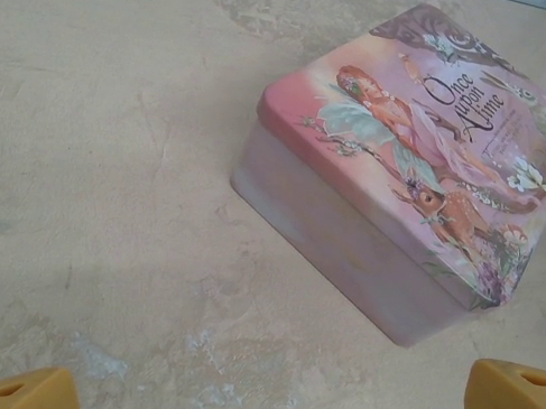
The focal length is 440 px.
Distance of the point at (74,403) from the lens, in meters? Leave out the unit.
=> 0.09
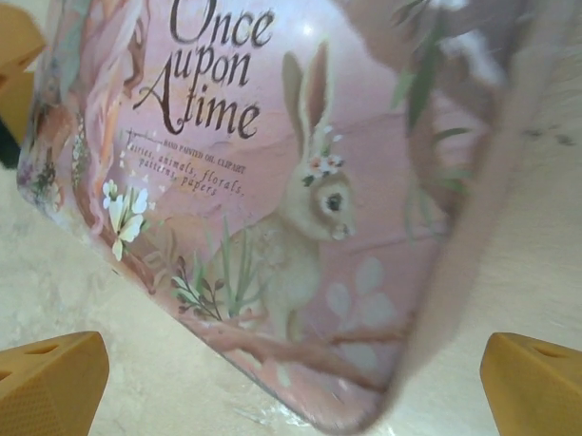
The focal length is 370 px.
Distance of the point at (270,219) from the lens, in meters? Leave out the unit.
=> 0.10
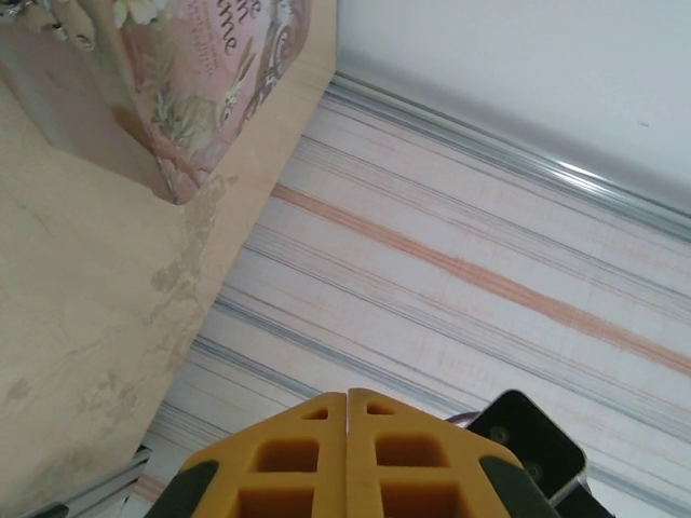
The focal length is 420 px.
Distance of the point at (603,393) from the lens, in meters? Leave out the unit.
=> 0.72
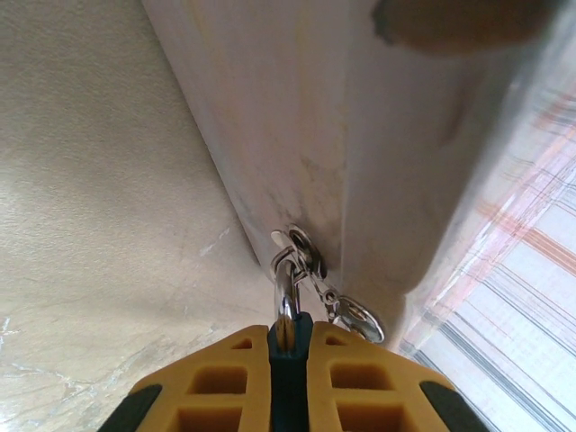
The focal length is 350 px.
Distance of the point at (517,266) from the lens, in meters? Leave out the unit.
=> 0.62
